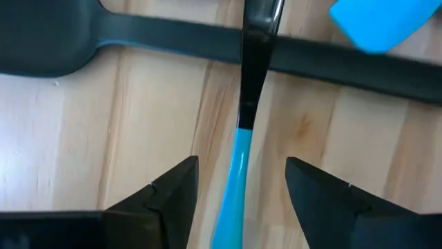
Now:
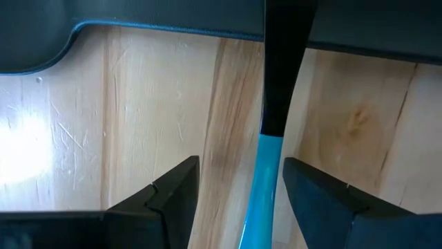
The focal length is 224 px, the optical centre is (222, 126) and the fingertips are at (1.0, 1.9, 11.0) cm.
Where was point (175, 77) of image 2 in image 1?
[172, 87]
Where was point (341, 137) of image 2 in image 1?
[292, 136]
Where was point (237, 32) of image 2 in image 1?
[222, 58]
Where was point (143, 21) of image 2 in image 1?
[154, 44]
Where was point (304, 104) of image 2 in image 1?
[268, 112]
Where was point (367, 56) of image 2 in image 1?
[308, 78]
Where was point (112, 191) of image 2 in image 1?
[111, 180]
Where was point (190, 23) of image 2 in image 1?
[188, 48]
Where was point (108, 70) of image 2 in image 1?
[119, 79]
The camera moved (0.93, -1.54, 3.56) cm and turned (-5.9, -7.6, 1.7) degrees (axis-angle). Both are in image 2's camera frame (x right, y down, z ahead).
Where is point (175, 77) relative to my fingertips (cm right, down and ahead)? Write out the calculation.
Match in image 1: (172, 87)
Lens distortion: small
With the camera's turn undone = (172, 87) rotated by (5.9, 7.6, -1.7) degrees = (200, 65)
Shift in x = 200 − 175 = 25 px
Pixels from centre = 200 − 222 = -22 px
Depth = (focal length × move right − pixels from centre × move ahead) / shift = (224 × 0.93 − (-22) × 3.56) / 25 = (208.32 − (-78.32)) / 25 = 286.64 / 25 = 11.5 cm
Right of the camera = (x − centre x) × depth / focal length = (175 − 222) × 11.5 / 224 = -2.4 cm
Down from the camera = (y − centre y) × depth / focal length = (77 − 126) × 11.5 / 224 = -2.5 cm
Offset = (right, down, depth) − fingertips = (-2.4, -2.5, 11.5) − (1.0, 1.9, 11.0) = (-3.4, -4.4, 0.5) cm
Between the fingers? no
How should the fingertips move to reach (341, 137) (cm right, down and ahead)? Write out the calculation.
Match in image 1: (292, 136)
Lens distortion: small
With the camera's turn undone = (292, 136) rotated by (5.9, 7.6, -1.7) degrees = (326, 110)
Shift in y = 110 − 137 = -27 px
Pixels from centre = 110 − 126 = -16 px
Depth = (focal length × move down − pixels from centre × move ahead) / shift = (224 × (-1.54) − (-16) × 3.56) / (-27) = (-344.96 − (-56.96)) / (-27) = -288 / (-27) = 10.7 cm
Right of the camera = (x − centre x) × depth / focal length = (341 − 222) × 10.7 / 224 = 5.7 cm
Down from the camera = (y − centre y) × depth / focal length = (137 − 126) × 10.7 / 224 = 0.5 cm
Offset = (right, down, depth) − fingertips = (5.7, 0.5, 10.7) − (1.0, 1.9, 11.0) = (4.7, -1.4, -0.3) cm
Between the fingers? maybe
